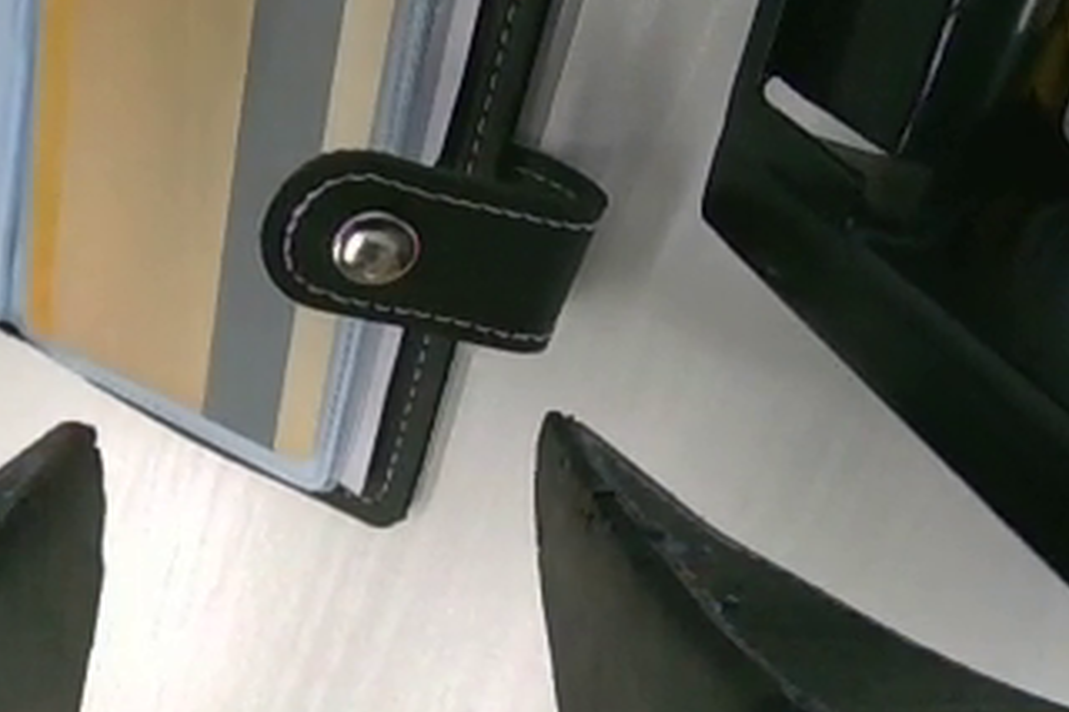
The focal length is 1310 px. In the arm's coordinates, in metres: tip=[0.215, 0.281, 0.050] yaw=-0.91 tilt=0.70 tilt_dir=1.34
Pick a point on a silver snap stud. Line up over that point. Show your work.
Silver snap stud: pixel (372, 245)
Spot straight below the gripper: (438, 350)
Gap right in the picture: about 0.001 m
Gap up in the picture: about 0.021 m
Picture right, in the arm's axes = (cos(yaw), sin(yaw)) = (cos(-0.91), sin(-0.91)) = (0.614, -0.790)
Picture up, in the arm's axes = (-sin(yaw), cos(yaw)) = (0.790, 0.614)
Move = gap right * picture right + gap up * picture up = 0.001 * (0.614, -0.790) + 0.021 * (0.790, 0.614) = (0.017, 0.012) m
Target = tip + move = (0.215, 0.281) + (0.017, 0.012) = (0.232, 0.293) m
Length of the move = sqrt(0.017^2 + 0.012^2) = 0.021 m
Lined up before moving (within 0.02 m)? 0.021 >= 0.02, so no
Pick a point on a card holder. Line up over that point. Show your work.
Card holder: pixel (91, 8)
Spot straight below the gripper: (438, 350)
Gap right in the picture: about -0.051 m
Gap up in the picture: about 0.042 m
Picture right, in the arm's axes = (cos(yaw), sin(yaw)) = (cos(-0.91), sin(-0.91)) = (0.614, -0.790)
Picture up, in the arm's axes = (-sin(yaw), cos(yaw)) = (0.790, 0.614)
Move = gap right * picture right + gap up * picture up = -0.051 * (0.614, -0.790) + 0.042 * (0.790, 0.614) = (0.002, 0.066) m
Target = tip + move = (0.215, 0.281) + (0.002, 0.066) = (0.217, 0.347) m
Length of the move = sqrt(0.002^2 + 0.066^2) = 0.066 m
Lined up before moving (within 0.02 m)? 0.066 >= 0.02, so no
